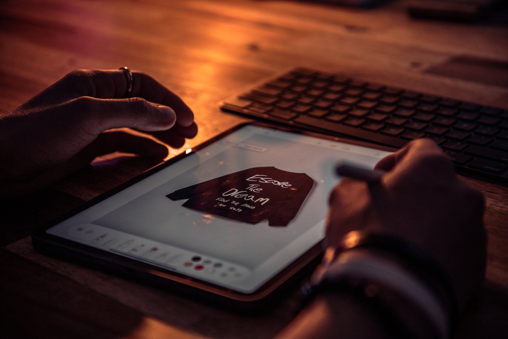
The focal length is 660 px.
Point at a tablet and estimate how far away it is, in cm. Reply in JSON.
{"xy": [218, 209], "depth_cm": 46.2}
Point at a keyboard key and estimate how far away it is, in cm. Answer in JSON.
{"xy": [350, 131], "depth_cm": 58.5}
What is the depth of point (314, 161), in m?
0.522
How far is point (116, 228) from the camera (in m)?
0.451
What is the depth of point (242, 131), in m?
0.581
